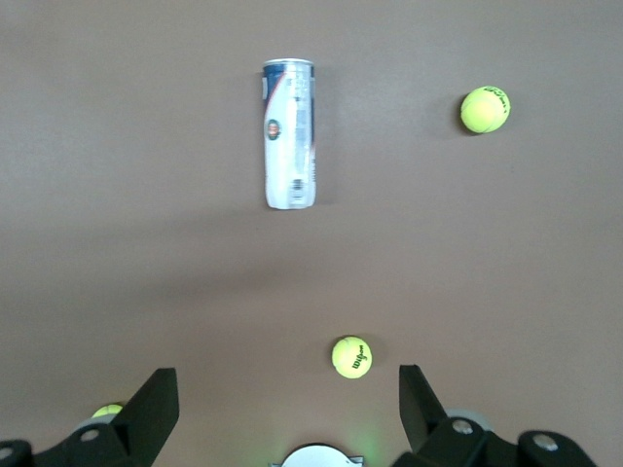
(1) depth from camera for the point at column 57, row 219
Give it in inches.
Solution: 25.1 in
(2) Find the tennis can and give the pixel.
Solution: column 289, row 133
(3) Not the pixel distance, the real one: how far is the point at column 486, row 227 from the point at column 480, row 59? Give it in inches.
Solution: 10.5 in
